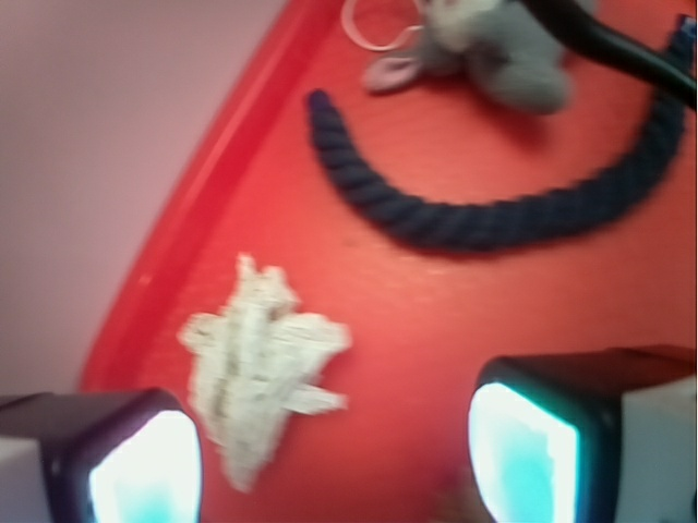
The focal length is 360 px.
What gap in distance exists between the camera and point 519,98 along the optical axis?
0.393ft

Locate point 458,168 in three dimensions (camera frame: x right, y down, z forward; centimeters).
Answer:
(5.0, -3.9, 14.1)

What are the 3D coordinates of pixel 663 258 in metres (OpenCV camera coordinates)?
(0.119, -0.003, 0.118)

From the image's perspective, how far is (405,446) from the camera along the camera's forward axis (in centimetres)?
12.8

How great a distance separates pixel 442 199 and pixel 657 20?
128mm

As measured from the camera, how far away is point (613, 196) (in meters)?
0.12

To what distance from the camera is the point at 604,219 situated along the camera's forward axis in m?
0.12

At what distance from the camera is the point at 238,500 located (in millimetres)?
138

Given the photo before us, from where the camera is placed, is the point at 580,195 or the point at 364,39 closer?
the point at 580,195

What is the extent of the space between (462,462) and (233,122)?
0.16m

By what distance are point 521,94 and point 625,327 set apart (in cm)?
8.9

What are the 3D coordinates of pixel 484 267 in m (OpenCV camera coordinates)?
(0.057, 0.000, 0.132)

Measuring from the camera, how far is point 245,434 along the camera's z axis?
0.12 m

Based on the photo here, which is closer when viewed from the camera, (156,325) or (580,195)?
(580,195)

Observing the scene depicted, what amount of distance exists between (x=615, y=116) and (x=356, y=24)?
118mm

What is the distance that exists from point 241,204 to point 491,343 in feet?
0.38

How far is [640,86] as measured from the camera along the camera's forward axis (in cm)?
13.0

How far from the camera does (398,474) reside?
0.13 meters

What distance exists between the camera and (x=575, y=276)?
0.12 metres

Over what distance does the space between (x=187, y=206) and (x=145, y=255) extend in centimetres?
2.9
